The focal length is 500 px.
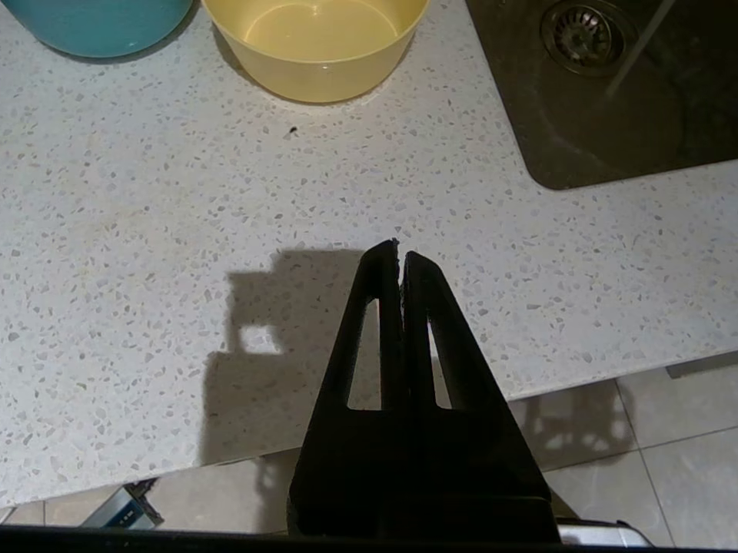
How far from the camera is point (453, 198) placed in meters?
0.26

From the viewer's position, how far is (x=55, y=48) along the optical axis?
25.8cm

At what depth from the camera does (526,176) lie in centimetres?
26.7

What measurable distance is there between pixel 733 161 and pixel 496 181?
0.434ft

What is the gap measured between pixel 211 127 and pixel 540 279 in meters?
0.19

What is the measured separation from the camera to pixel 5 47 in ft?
0.90

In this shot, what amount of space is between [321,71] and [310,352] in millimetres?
133

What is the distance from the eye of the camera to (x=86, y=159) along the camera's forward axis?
253 mm

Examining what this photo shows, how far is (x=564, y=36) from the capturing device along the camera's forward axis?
303 mm

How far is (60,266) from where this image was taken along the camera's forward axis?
0.23 metres

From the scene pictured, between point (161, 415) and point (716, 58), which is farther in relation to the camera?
point (716, 58)

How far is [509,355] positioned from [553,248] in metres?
0.06

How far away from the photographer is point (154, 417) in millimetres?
214

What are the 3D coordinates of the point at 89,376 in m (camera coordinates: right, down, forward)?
(-0.125, 0.045, 0.218)

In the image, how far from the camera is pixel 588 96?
0.946 ft

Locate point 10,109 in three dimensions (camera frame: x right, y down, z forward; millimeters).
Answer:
(-194, -91, 262)

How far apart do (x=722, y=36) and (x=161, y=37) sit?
32.7cm

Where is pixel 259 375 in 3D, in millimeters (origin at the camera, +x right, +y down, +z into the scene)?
(-49, 44, 222)

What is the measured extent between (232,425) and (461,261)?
0.13m
